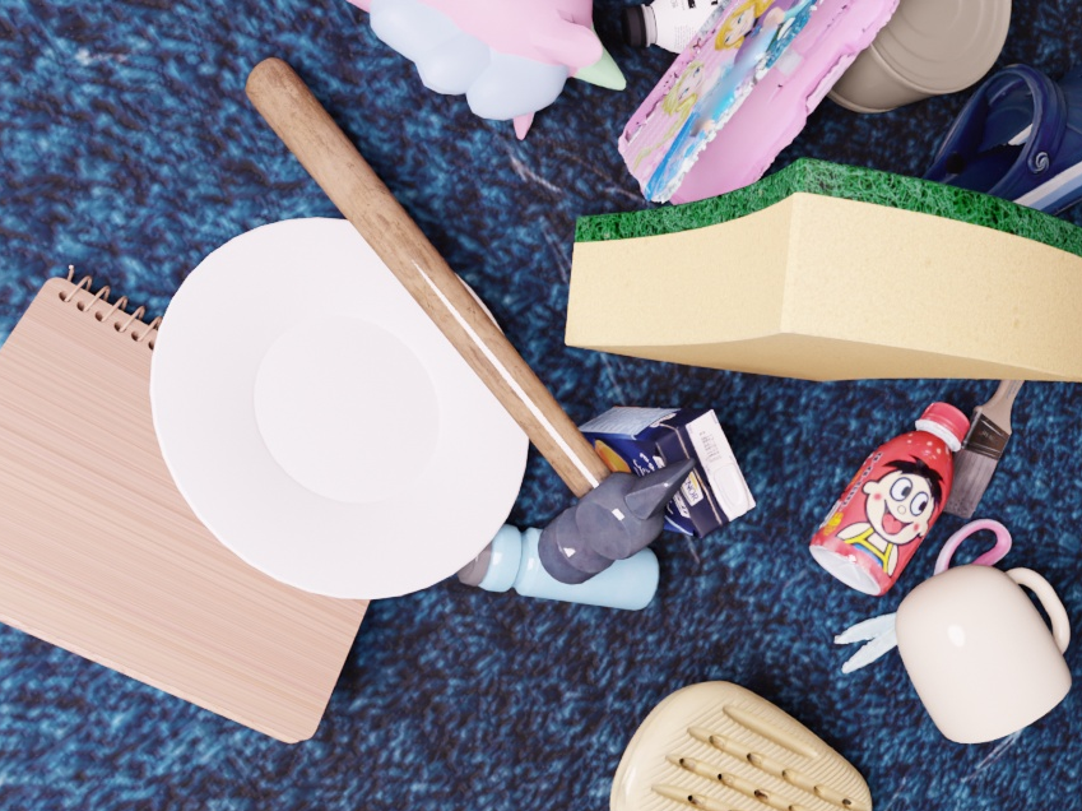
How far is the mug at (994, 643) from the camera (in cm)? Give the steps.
Edge pixels: (982, 565), (982, 743)
Actual size ≈ 12.1 cm
Size in pixels = 743 − 565 = 178 px
Focal length ≈ 1170 px
Depth = focal length × actual size / size in pixels = 1170 × 12.1 / 178 = 79.5 cm
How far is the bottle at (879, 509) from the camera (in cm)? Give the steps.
Edge pixels: (956, 407), (840, 581)
Actual size ≈ 14.2 cm
Size in pixels = √((956 − 840)² + (581 − 407)²) = 209 px
Depth = focal length × actual size / size in pixels = 1170 × 14.2 / 209 = 79.5 cm
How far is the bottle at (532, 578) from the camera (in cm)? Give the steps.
Edge pixels: (474, 558), (658, 585)
Actual size ≈ 11.0 cm
Size in pixels = √((658 − 474)² + (585 − 558)²) = 186 px
Depth = focal length × actual size / size in pixels = 1170 × 11.0 / 186 = 69.2 cm
